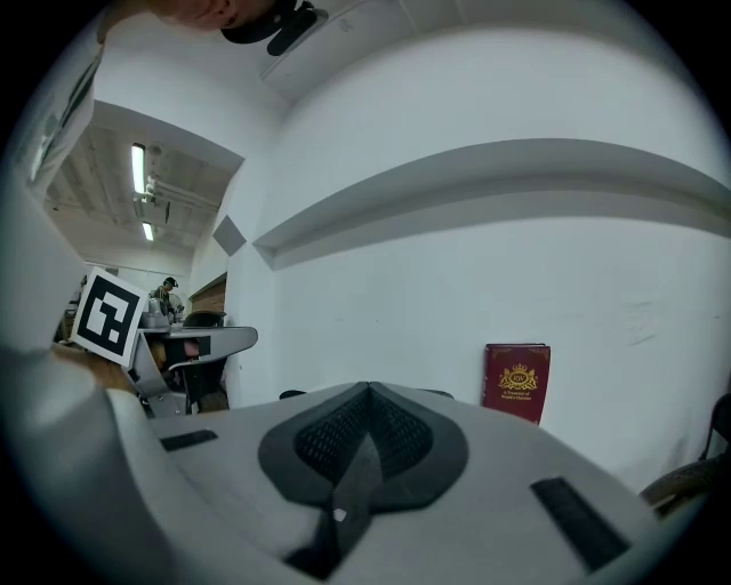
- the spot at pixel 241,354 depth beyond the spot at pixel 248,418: 754 millimetres.
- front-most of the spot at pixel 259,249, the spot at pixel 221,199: The spot at pixel 259,249.
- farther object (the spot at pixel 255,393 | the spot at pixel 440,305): The spot at pixel 255,393.
